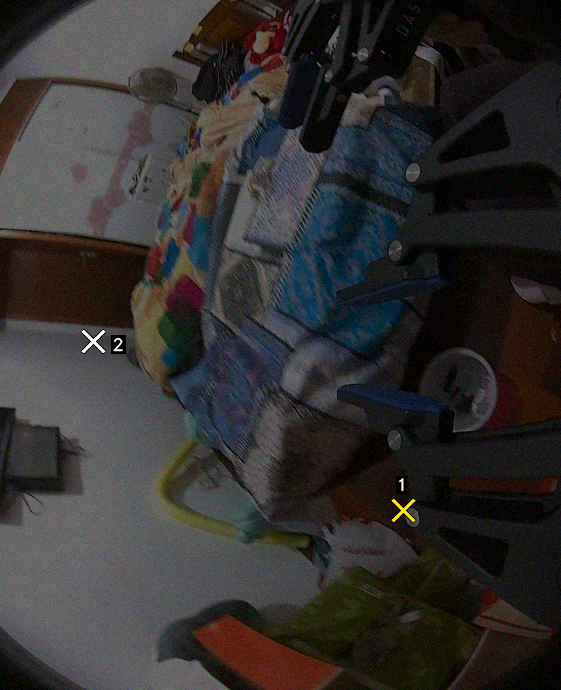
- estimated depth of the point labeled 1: 26.3in.
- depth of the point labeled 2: 91.1in.
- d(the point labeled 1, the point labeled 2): 115.7in.
